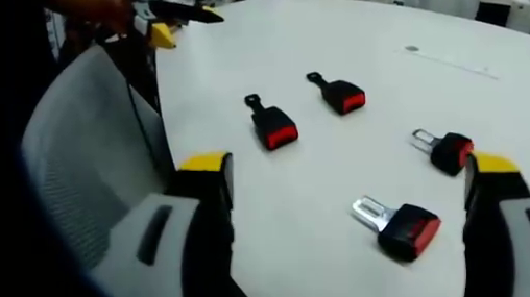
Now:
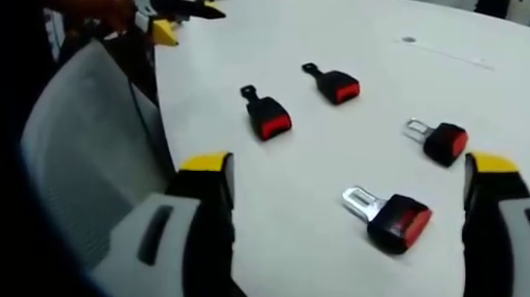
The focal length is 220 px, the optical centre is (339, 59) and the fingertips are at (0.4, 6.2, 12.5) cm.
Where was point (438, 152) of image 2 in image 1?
[445, 162]
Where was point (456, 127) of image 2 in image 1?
[462, 137]
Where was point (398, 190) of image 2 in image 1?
[407, 200]
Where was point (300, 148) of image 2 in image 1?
[307, 159]
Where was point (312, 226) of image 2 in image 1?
[321, 236]
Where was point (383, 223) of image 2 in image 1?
[394, 233]
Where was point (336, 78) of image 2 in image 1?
[342, 88]
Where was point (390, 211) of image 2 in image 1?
[401, 220]
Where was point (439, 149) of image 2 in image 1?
[446, 159]
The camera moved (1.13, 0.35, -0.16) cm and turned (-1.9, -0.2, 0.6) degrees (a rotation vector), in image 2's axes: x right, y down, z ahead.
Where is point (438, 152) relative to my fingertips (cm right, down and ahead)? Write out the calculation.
Match in image 1: (445, 162)
Lens distortion: too large to triangulate
Depth ≈ 22.5 cm
Right of the camera ≈ 11.7 cm
Down from the camera ≈ 11.1 cm
From the fingertips = (right, down, depth) − fingertips = (11.7, 11.1, 22.5) − (0.4, 6.2, 12.5) = (11.3, 4.9, 10.0) cm
Between the fingers? no
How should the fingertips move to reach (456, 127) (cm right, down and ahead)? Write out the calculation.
Match in image 1: (462, 137)
Lens distortion: too large to triangulate
Depth ≈ 24.2 cm
Right of the camera ≈ 14.8 cm
Down from the camera ≈ 8.7 cm
From the fingertips = (right, down, depth) − fingertips = (14.8, 8.7, 24.2) − (0.4, 6.2, 12.5) = (14.4, 2.5, 11.7) cm
Between the fingers? no
